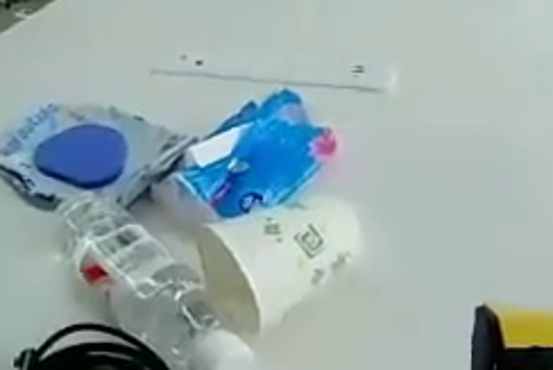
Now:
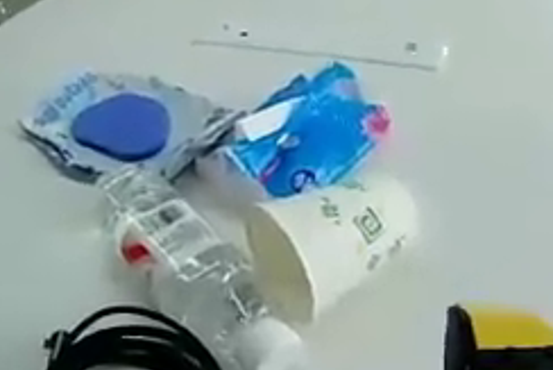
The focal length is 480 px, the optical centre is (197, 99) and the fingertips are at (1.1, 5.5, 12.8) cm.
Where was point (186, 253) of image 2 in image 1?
[143, 273]
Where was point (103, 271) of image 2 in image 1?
[65, 292]
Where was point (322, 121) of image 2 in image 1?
[270, 145]
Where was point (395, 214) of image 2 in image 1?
[337, 232]
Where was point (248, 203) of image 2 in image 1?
[198, 224]
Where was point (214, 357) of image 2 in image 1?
[170, 369]
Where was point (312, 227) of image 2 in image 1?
[256, 245]
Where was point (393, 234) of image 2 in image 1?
[335, 251]
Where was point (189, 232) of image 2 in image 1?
[144, 253]
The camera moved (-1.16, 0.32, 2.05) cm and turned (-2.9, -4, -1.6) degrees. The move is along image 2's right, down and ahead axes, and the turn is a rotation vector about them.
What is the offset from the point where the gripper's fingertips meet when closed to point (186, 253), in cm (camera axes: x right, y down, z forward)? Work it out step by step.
In image 1: (143, 273)
Lens distortion: too large to triangulate
Depth: about 25.8 cm
Right of the camera: about -0.6 cm
Down from the camera: about 8.6 cm
From the fingertips = (right, down, depth) - fingertips = (-0.6, 8.6, 25.8) - (1.1, 5.5, 12.8) = (-1.7, 3.1, 13.0) cm
Between the fingers? no
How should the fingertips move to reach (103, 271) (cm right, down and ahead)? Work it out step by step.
In image 1: (65, 292)
Lens distortion: too large to triangulate
Depth: about 33.0 cm
Right of the camera: about -6.9 cm
Down from the camera: about 12.6 cm
From the fingertips = (right, down, depth) - fingertips = (-6.9, 12.6, 33.0) - (1.1, 5.5, 12.8) = (-8.0, 7.1, 20.2) cm
Between the fingers? no
